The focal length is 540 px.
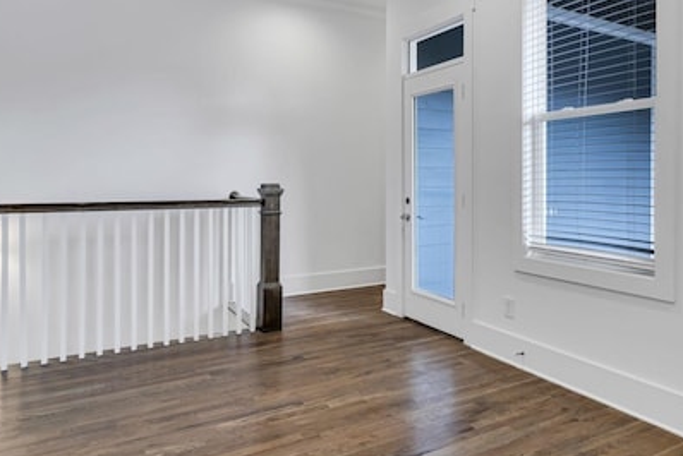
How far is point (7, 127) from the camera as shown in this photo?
4.65 metres

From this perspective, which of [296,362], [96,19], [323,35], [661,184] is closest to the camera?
[661,184]

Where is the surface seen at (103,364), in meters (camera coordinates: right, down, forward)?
(-1.56, 0.90, 3.77)

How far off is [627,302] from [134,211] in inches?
143

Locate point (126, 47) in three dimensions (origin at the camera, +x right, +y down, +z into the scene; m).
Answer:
(-1.94, -1.66, 5.00)

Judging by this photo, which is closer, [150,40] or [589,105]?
[589,105]

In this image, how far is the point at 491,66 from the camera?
3.56 metres

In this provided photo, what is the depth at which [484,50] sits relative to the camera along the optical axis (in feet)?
11.8

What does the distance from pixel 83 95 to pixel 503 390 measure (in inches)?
166

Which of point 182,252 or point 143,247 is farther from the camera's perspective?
point 143,247

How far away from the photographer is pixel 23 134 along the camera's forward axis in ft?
15.4

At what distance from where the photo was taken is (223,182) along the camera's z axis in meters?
5.48

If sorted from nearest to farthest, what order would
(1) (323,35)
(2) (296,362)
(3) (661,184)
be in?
(3) (661,184) → (2) (296,362) → (1) (323,35)

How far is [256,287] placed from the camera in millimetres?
4493

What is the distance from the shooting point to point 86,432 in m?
2.74

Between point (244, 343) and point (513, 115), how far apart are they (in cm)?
255

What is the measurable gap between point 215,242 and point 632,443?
3.26 m

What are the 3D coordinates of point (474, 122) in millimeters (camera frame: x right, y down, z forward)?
(958, -758, 3748)

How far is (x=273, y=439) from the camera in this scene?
2.59 metres

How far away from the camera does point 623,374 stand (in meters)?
2.76

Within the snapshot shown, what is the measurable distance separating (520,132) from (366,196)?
3.00 metres

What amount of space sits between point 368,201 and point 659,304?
3.92m

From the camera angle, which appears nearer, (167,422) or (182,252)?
(167,422)
